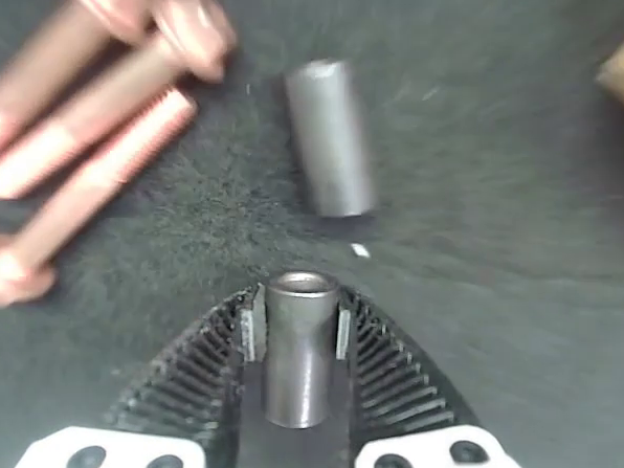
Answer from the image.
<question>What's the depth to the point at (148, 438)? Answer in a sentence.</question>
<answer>The camera is separated from the point at (148, 438) by 3.1 inches.</answer>
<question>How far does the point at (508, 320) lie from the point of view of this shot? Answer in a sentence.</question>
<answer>The distance between the camera and the point at (508, 320) comes out to 6.1 inches.</answer>
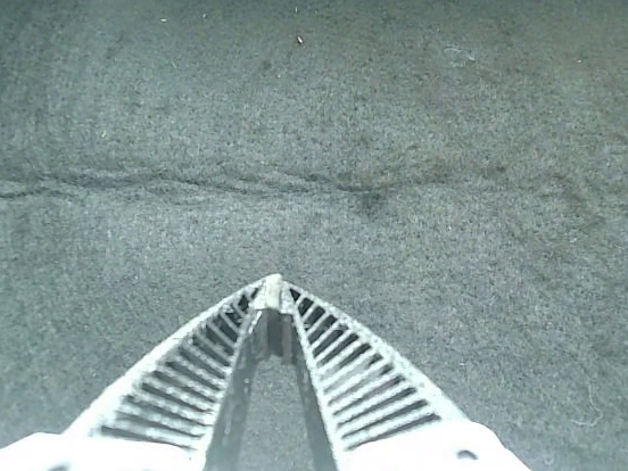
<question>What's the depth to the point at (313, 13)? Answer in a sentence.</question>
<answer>The camera is separated from the point at (313, 13) by 8.7 inches.</answer>
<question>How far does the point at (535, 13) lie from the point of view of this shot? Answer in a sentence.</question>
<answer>The distance between the camera and the point at (535, 13) comes out to 9.1 inches.</answer>
